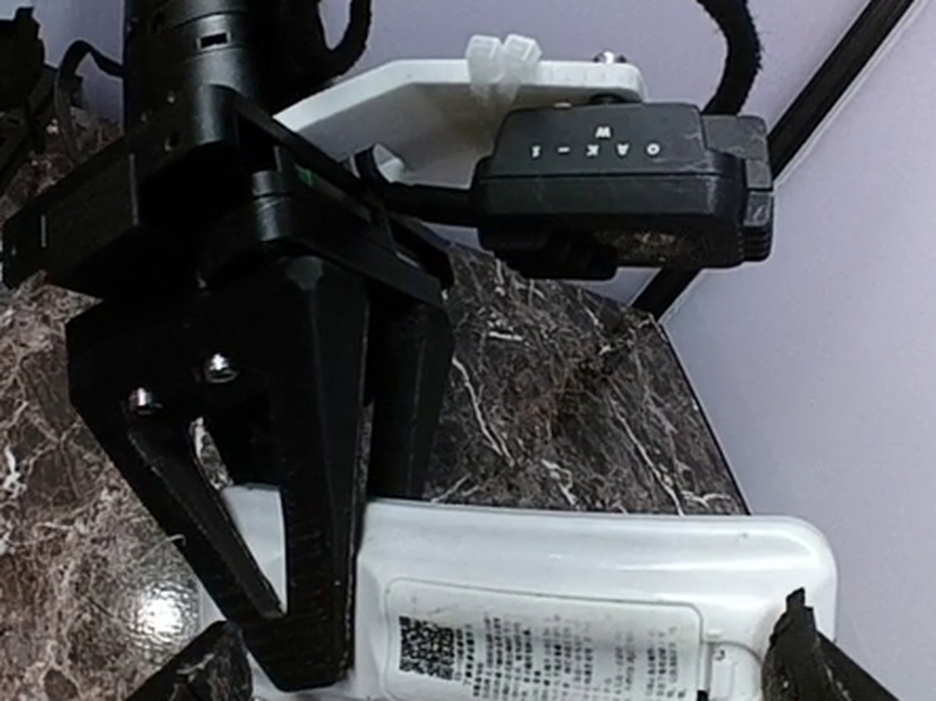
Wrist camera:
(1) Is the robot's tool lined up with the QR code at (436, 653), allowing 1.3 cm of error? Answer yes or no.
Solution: no
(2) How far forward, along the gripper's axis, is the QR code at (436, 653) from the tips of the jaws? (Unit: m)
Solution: 0.017
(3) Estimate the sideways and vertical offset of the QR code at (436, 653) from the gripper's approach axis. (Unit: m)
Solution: 0.012 to the left, then 0.020 down
